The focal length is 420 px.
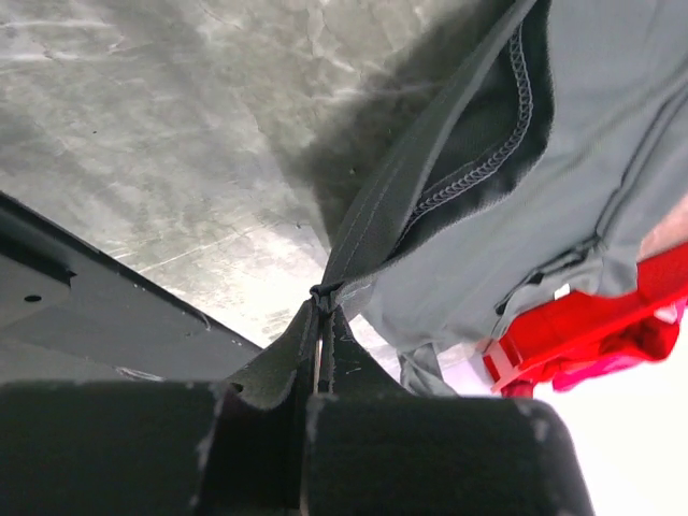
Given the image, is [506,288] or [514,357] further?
[514,357]

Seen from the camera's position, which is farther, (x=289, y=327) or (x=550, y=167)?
(x=550, y=167)

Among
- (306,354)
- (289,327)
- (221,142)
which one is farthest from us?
(221,142)

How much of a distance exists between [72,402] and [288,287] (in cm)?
25.2

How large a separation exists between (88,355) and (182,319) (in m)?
0.06

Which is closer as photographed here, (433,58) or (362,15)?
(362,15)

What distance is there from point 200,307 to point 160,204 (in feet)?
0.34

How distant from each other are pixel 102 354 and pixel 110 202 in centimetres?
13.6

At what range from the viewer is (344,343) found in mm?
103

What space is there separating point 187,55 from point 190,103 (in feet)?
0.06

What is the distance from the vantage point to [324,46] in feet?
0.46

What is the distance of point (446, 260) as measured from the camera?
1.098 feet

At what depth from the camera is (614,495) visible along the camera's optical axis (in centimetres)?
76.5

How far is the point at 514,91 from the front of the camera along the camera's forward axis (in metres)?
0.17

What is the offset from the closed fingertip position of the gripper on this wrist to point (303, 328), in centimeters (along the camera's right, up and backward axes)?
(-0.5, -0.1, 3.5)

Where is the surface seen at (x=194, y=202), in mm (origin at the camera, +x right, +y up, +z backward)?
(-64, 25, -182)

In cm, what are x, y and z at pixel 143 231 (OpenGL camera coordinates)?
(-8.8, 1.3, -18.6)

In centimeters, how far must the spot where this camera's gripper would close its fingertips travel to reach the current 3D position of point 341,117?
7.9

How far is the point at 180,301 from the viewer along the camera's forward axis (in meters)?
0.25

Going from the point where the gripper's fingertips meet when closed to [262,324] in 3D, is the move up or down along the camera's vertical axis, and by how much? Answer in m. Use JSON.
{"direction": "down", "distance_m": 0.030}

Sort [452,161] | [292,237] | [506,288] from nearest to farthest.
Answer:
[452,161], [292,237], [506,288]

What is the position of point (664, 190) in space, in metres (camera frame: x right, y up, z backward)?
(0.296, 0.064, -0.382)

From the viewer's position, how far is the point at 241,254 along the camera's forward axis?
0.751 ft

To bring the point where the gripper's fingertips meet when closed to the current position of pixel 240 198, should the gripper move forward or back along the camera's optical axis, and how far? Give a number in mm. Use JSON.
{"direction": "forward", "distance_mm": 40}

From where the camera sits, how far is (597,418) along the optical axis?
0.82m

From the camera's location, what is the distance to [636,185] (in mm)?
335
